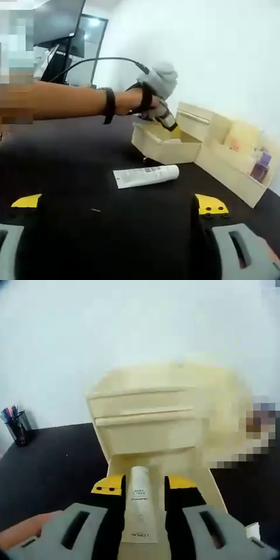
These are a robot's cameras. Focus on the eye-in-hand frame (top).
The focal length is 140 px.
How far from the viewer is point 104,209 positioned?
0.493 ft

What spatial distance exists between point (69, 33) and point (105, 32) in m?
2.10

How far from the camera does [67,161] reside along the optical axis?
0.722 ft

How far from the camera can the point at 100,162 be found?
0.25m

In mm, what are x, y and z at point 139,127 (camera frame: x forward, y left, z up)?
(351, 1, 32)

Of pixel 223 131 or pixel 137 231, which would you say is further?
pixel 223 131

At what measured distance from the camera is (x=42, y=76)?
0.53 meters

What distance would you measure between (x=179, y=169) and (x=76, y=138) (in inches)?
10.23

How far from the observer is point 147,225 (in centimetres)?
14.2

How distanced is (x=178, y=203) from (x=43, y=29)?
3.429ft

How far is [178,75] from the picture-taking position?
26.94 inches

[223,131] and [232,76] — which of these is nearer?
[223,131]

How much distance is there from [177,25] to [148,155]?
2.782 ft

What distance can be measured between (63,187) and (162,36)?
1024 millimetres

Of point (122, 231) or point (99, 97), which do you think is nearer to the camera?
point (122, 231)

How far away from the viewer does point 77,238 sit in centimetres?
10.0

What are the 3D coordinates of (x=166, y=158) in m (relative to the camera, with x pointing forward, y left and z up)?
(0.305, -0.060, -0.042)

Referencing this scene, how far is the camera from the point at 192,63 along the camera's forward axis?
594 mm

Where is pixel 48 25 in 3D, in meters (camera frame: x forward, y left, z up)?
(0.470, 0.517, 0.686)

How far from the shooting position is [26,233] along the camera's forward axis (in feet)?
0.14

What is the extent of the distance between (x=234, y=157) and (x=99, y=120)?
49.3 cm

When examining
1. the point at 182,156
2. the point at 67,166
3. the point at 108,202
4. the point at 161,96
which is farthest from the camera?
the point at 182,156

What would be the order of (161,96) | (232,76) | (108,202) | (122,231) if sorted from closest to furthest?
(122,231)
(108,202)
(161,96)
(232,76)
